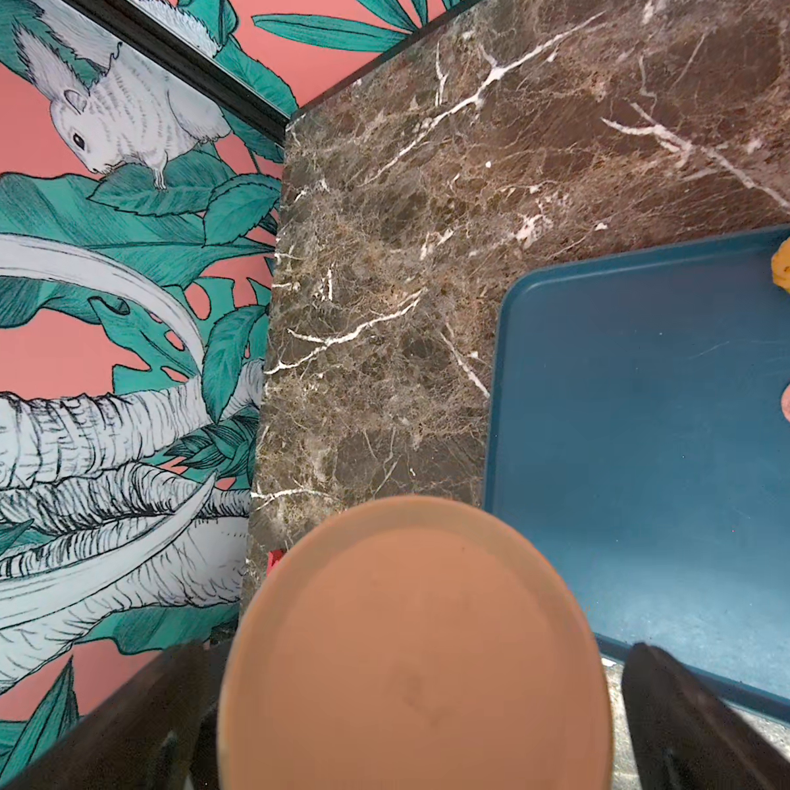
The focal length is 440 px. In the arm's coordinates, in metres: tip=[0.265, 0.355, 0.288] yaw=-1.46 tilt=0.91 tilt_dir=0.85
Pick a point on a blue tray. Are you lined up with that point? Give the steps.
Blue tray: pixel (654, 475)
Going straight down, the gripper lands at: (677, 541)
Gap right in the image ~ -0.011 m
Gap up in the image ~ 0.040 m
Image right, in the arm's axes = (cos(yaw), sin(yaw)) = (cos(-1.46), sin(-1.46)) = (0.111, -0.994)
Image up, in the arm's axes = (-sin(yaw), cos(yaw)) = (0.994, 0.111)
Move = gap right * image right + gap up * image up = -0.011 * (0.111, -0.994) + 0.040 * (0.994, 0.111) = (0.039, 0.015) m
Target = tip + move = (0.265, 0.355) + (0.039, 0.015) = (0.304, 0.370) m
Length of the move = sqrt(0.039**2 + 0.015**2) = 0.042 m
Lined up (within 0.02 m)? 0.042 >= 0.02, so no
